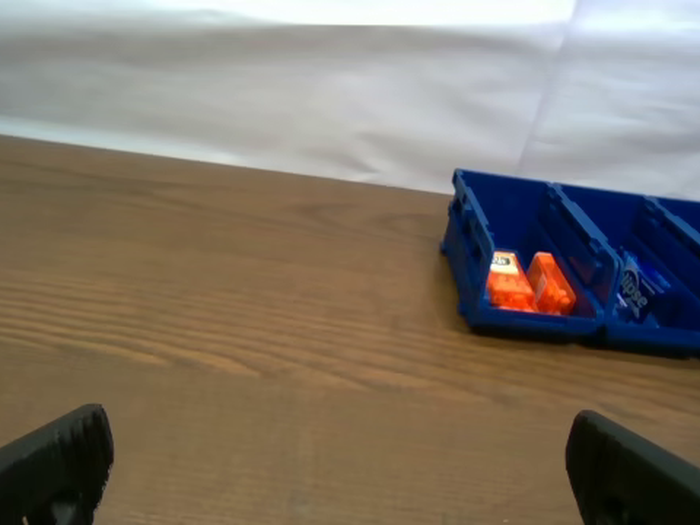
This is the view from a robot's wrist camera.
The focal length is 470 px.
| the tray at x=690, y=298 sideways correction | Right: 0.28 m |
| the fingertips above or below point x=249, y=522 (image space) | Above |
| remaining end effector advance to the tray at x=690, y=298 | 0.28 m |
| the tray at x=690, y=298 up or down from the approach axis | Down |
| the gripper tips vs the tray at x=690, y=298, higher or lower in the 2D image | Lower |
